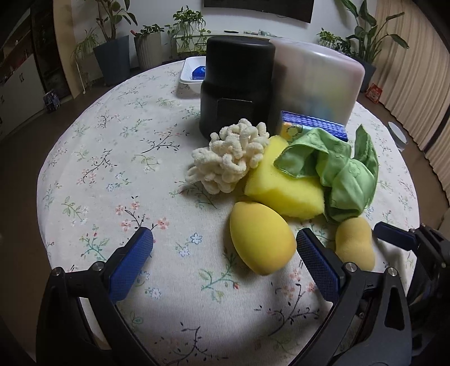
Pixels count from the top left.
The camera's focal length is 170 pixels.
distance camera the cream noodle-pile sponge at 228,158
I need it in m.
About 0.117 m.
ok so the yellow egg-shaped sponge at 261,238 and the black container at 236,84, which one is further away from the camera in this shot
The black container, by depth.
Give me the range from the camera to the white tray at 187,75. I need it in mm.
About 277 mm.
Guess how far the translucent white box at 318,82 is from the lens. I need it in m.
Depth: 0.129 m.
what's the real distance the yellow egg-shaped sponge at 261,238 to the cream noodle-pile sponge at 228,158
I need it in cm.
Around 5.7 cm, point to point.
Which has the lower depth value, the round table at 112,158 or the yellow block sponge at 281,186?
It's the yellow block sponge.
